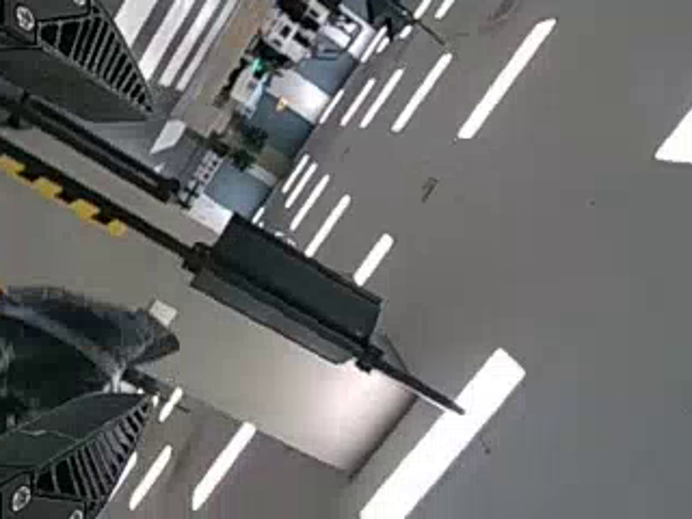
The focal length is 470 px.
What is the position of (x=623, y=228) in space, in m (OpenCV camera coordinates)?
(1.283, -0.146, 2.202)

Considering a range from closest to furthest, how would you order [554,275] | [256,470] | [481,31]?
[554,275], [256,470], [481,31]

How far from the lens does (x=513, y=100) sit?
3839 mm

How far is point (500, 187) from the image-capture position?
10.778 ft

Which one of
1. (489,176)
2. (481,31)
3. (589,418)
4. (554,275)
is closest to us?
(589,418)

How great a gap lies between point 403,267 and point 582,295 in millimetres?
1810

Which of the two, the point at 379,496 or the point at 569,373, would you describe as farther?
the point at 379,496

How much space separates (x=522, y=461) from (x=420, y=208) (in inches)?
102.66

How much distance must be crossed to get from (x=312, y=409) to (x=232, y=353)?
561 millimetres

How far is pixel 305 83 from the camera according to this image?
9218 millimetres

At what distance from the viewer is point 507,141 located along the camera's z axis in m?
3.561

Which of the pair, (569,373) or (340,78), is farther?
(340,78)

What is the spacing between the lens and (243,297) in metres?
1.695

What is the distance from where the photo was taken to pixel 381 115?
23.963 feet

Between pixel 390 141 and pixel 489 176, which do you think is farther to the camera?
pixel 390 141

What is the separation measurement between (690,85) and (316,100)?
7768 mm

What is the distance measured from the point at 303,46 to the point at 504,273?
5895 millimetres

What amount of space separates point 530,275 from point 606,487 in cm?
115.8

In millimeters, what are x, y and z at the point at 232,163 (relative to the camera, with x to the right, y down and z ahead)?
(-2280, -1934, 9286)

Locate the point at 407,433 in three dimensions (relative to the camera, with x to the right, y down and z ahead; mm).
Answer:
(345, 983, 2655)

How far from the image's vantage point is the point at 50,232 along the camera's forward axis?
6.994 feet

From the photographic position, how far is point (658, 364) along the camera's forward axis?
5.656 ft

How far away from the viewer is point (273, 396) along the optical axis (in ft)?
8.364
